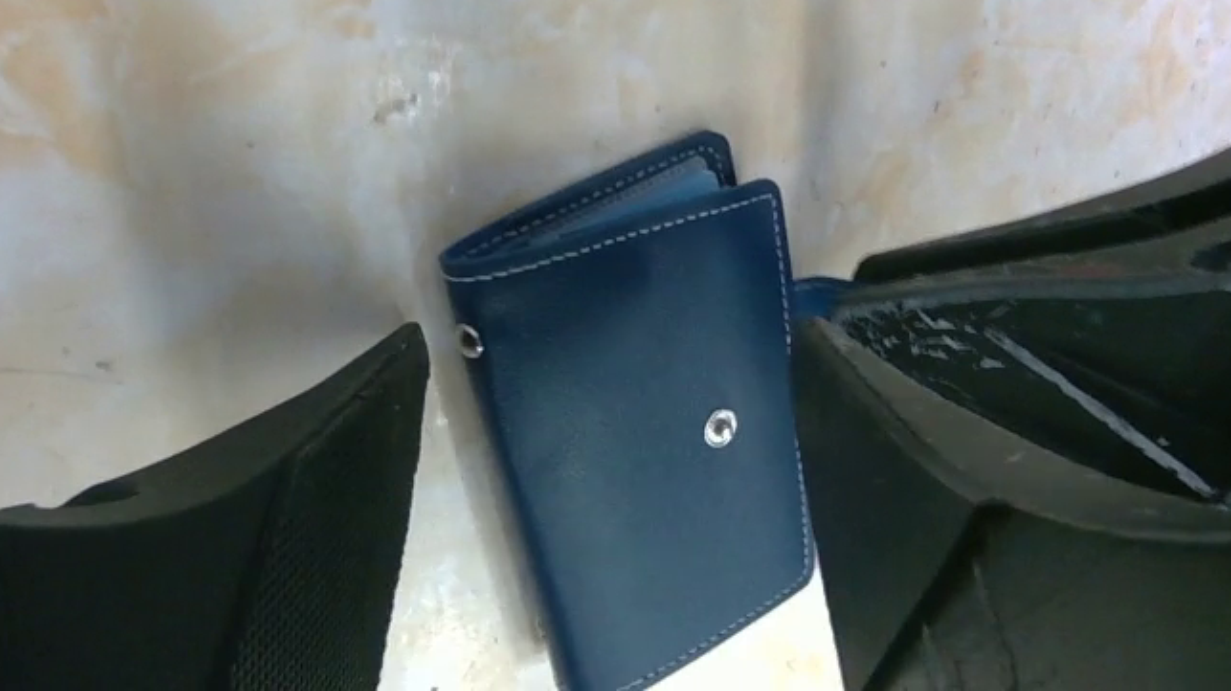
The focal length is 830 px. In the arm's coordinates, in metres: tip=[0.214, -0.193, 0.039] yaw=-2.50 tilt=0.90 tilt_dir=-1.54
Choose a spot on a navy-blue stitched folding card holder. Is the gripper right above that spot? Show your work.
Navy-blue stitched folding card holder: at (621, 288)
Going straight down, the gripper lands at: (571, 321)
Gap right in the picture ~ 0.011 m
Gap up in the picture ~ 0.005 m
Picture right, in the arm's axes = (cos(yaw), sin(yaw)) = (cos(-2.50), sin(-2.50)) = (-0.801, -0.598)
Picture up, in the arm's axes = (-sin(yaw), cos(yaw)) = (0.598, -0.801)
Move = gap right * picture right + gap up * picture up = 0.011 * (-0.801, -0.598) + 0.005 * (0.598, -0.801) = (-0.006, -0.011) m
Target = tip + move = (0.214, -0.193) + (-0.006, -0.011) = (0.208, -0.204) m
Distance to move = sqrt((-0.006)**2 + (-0.011)**2) = 0.013 m
Lined up (within 0.02 m)? 0.013 < 0.02, so yes
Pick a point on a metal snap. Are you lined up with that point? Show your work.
Metal snap: at (722, 422)
Going straight down, the gripper lands at: (571, 321)
Gap right in the picture ~ 0.036 m
Gap up in the picture ~ -0.028 m
Picture right, in the arm's axes = (cos(yaw), sin(yaw)) = (cos(-2.50), sin(-2.50)) = (-0.801, -0.598)
Picture up, in the arm's axes = (-sin(yaw), cos(yaw)) = (0.598, -0.801)
Move = gap right * picture right + gap up * picture up = 0.036 * (-0.801, -0.598) + (-0.028) * (0.598, -0.801) = (-0.046, 0.001) m
Target = tip + move = (0.214, -0.193) + (-0.046, 0.001) = (0.168, -0.192) m
Distance to move = sqrt((-0.046)**2 + 0.001**2) = 0.046 m
Lined up (within 0.02 m)? 0.046 >= 0.02, so no
